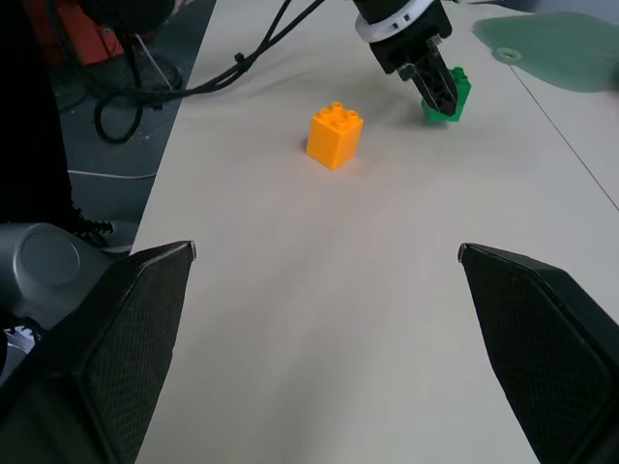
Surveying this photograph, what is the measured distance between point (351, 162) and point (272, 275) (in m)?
0.135

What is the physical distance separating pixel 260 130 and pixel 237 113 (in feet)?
0.108

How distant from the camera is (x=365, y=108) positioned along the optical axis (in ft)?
1.247

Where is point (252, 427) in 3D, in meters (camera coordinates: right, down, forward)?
(-0.025, 0.094, 0.181)

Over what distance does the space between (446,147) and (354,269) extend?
17.4 cm

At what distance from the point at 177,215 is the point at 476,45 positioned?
46.8 cm

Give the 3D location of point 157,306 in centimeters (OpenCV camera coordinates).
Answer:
(-3.0, 1.5, 7.6)

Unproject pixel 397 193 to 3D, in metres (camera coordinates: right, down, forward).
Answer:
(0.075, -0.031, 0.308)

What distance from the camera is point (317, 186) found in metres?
0.306

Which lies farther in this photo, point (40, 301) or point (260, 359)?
point (40, 301)

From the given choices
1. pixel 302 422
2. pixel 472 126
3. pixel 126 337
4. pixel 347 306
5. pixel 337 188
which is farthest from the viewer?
pixel 472 126

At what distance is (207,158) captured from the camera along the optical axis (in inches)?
12.41

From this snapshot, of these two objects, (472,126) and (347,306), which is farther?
(472,126)

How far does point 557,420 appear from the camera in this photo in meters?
0.064

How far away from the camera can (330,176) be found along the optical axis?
0.314 m

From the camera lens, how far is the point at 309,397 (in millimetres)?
196

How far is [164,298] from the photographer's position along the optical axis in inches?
3.18

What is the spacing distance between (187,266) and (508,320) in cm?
7.6

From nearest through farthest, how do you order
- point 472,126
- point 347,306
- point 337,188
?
1. point 347,306
2. point 337,188
3. point 472,126

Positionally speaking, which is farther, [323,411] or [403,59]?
[403,59]

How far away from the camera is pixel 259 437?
17.9cm

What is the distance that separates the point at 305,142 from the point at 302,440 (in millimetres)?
240

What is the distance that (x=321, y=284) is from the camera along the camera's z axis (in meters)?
0.243
